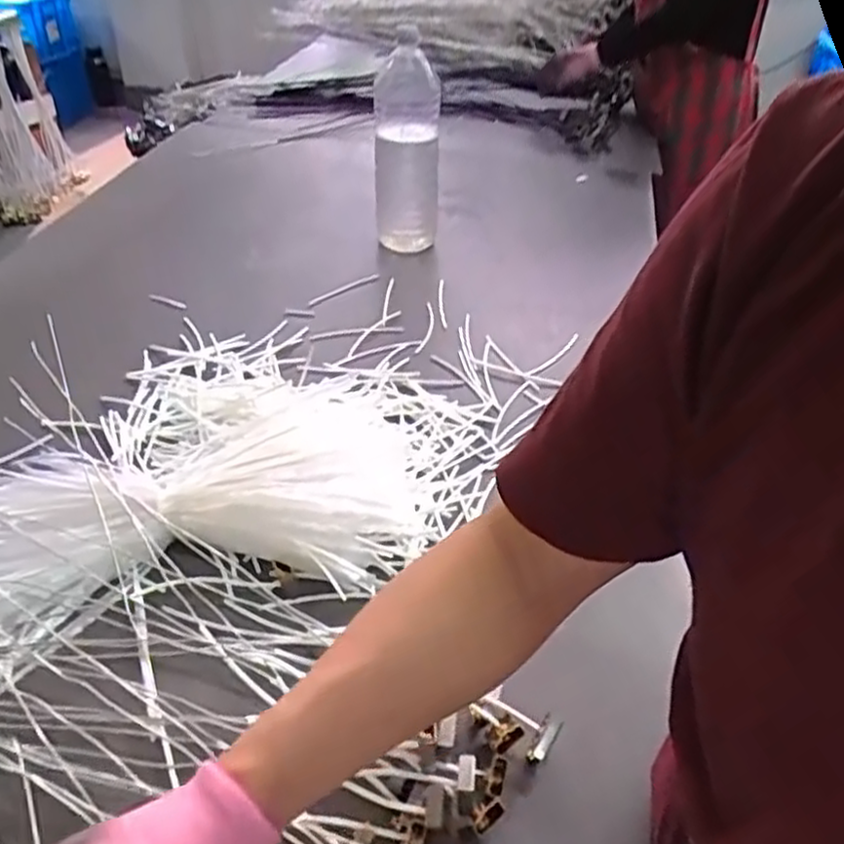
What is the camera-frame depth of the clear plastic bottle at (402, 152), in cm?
112.7
